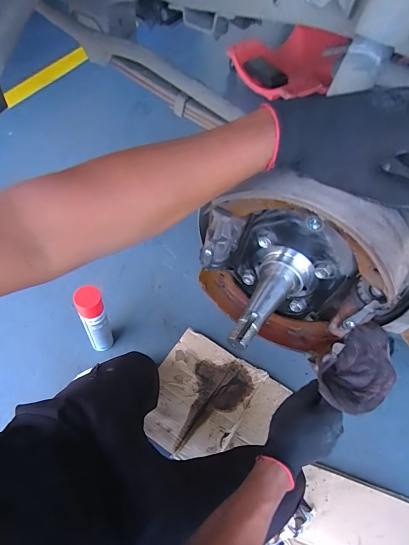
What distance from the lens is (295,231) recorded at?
431 millimetres

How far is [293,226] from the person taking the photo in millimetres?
429

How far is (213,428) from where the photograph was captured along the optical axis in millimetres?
817

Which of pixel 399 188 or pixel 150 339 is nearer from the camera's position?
pixel 399 188

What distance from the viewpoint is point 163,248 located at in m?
1.12

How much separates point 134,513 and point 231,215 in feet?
1.47

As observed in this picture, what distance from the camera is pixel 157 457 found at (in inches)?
21.21

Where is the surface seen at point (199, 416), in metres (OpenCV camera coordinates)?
(-0.015, 0.390, 0.839)

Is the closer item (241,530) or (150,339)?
(241,530)

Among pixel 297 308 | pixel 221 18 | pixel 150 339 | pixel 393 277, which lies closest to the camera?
pixel 393 277

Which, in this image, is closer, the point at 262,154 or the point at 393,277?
the point at 262,154

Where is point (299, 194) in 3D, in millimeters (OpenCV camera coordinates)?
(88, -67, 370)

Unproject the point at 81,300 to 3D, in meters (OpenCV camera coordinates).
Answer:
(-0.295, 0.074, 0.769)

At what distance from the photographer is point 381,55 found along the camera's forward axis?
0.46 m

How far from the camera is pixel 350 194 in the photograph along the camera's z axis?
1.218ft

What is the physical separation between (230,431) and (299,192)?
65.0 cm

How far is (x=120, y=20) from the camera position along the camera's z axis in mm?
773

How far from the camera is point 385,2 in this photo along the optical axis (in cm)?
44.1

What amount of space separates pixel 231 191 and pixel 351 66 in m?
0.21

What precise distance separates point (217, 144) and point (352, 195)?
13.9 cm

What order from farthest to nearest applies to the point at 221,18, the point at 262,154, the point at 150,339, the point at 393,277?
the point at 150,339
the point at 221,18
the point at 393,277
the point at 262,154

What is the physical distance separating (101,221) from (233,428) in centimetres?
70.2

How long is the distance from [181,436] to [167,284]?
49.3 centimetres
